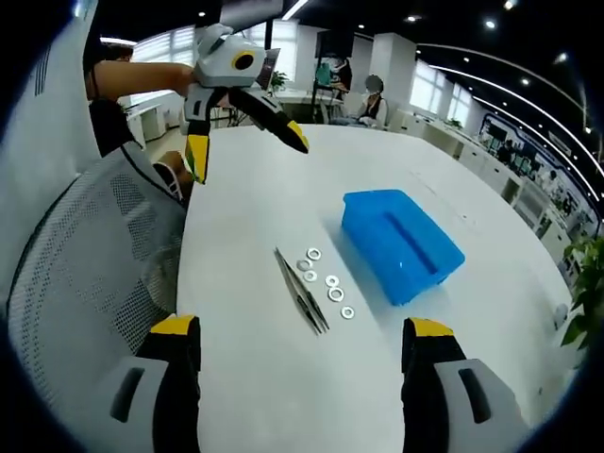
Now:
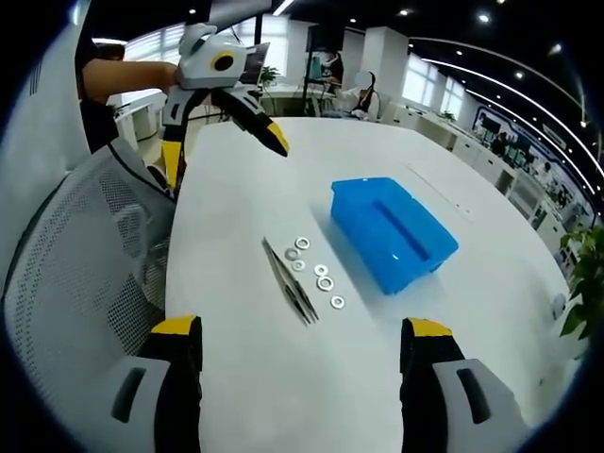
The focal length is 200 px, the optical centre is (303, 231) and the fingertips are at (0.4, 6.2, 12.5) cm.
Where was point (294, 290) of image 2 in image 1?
[306, 300]
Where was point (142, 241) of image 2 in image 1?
[151, 244]
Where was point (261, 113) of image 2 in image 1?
[280, 112]
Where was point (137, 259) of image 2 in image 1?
[145, 262]
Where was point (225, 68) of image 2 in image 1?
[245, 67]
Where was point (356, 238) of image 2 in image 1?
[366, 249]
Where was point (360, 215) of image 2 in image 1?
[371, 227]
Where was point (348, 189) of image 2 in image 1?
[359, 201]
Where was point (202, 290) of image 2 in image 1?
[212, 297]
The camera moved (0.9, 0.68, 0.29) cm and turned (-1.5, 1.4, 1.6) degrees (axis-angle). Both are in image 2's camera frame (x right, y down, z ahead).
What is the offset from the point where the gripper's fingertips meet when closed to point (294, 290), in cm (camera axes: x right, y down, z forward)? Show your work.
In image 1: (306, 300)
Lens distortion: small
With the camera's turn undone = (306, 300) rotated by (1.5, -1.4, -1.6) degrees = (303, 294)
Disparity in x = 303 - 294 = 9 px, too small to triangulate
Depth by eye ≈ 20.9 cm
Right of the camera ≈ -1.0 cm
Down from the camera ≈ 6.4 cm
From the fingertips = (right, down, depth) - fingertips = (-1.0, 6.4, 20.9) - (0.4, 6.2, 12.5) = (-1.4, 0.2, 8.4) cm
If I closed now, would that point be between the fingertips? no
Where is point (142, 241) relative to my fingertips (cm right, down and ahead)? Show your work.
In image 1: (151, 244)
Lens distortion: too large to triangulate
Depth by eye ≈ 22.0 cm
Right of the camera ≈ -23.5 cm
Down from the camera ≈ 1.4 cm
From the fingertips = (right, down, depth) - fingertips = (-23.5, 1.4, 22.0) - (0.4, 6.2, 12.5) = (-23.9, -4.8, 9.5) cm
If I closed now, would that point be between the fingertips? no
